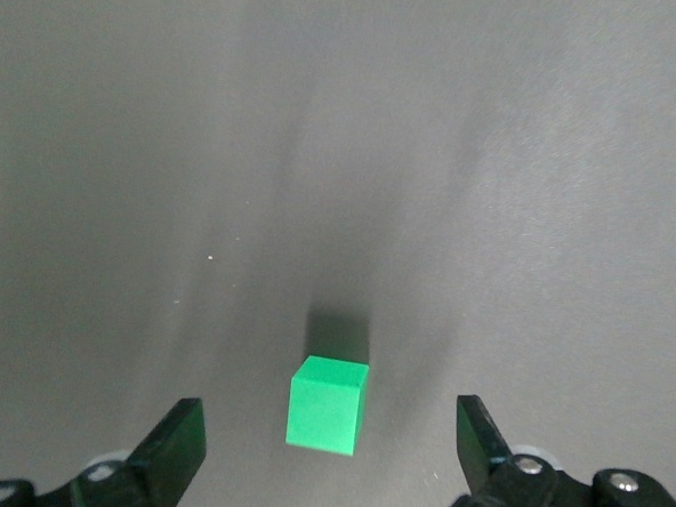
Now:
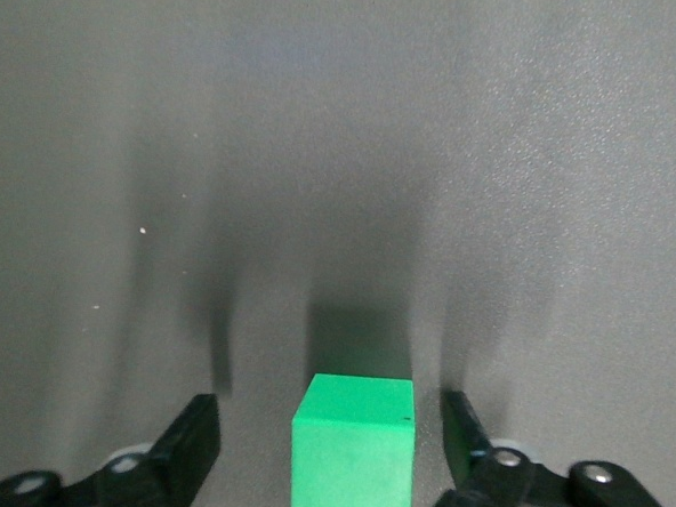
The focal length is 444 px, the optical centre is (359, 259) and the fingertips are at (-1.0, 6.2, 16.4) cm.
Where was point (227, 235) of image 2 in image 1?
[261, 264]
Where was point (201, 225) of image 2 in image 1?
[246, 257]
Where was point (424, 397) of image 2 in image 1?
[375, 376]
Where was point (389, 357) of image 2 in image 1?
[356, 349]
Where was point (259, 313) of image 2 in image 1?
[277, 314]
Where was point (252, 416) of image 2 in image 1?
[268, 378]
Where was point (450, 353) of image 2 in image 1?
[393, 349]
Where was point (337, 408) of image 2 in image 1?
[319, 375]
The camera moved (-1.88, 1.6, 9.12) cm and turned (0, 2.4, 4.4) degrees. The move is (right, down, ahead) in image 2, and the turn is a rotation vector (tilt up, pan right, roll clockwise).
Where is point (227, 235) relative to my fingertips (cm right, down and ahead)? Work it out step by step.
Match in image 1: (261, 264)
Lens distortion: small
Without the rotation = (261, 264) rotated by (0, -2.4, -4.4) degrees = (242, 272)
Shift in y = 272 - 235 = 37 px
Pixels from centre = 272 - 259 = 13 px
Depth = (focal length * move down - pixels from centre * move ahead) / shift = (444 * 1.6 - 13 * 9.12) / 37 = (710.4 - 118.56) / 37 = 591.84 / 37 = 16.0 cm
Right of the camera = (x - centre x) * depth / focal length = (227 - 359) * 16.0 / 444 = -4.8 cm
Down from the camera = (y - centre y) * depth / focal length = (235 - 259) * 16.0 / 444 = -0.9 cm
Offset = (right, down, depth) - fingertips = (-4.8, -0.9, 16.0) - (-1.0, 6.2, 16.4) = (-3.8, -7.1, -0.4) cm
Between the fingers? no
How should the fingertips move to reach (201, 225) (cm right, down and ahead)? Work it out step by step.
Match in image 1: (246, 257)
Lens distortion: small
Without the rotation = (246, 257) rotated by (0, -2.4, -4.4) degrees = (226, 266)
Shift in y = 266 - 225 = 41 px
Pixels from centre = 266 - 259 = 7 px
Depth = (focal length * move down - pixels from centre * move ahead) / shift = (444 * 1.6 - 7 * 9.12) / 41 = (710.4 - 63.84) / 41 = 646.56 / 41 = 15.8 cm
Right of the camera = (x - centre x) * depth / focal length = (201 - 359) * 15.8 / 444 = -5.6 cm
Down from the camera = (y - centre y) * depth / focal length = (225 - 259) * 15.8 / 444 = -1.2 cm
Offset = (right, down, depth) - fingertips = (-5.6, -1.2, 15.8) - (-1.0, 6.2, 16.4) = (-4.6, -7.4, -0.6) cm
Between the fingers? no
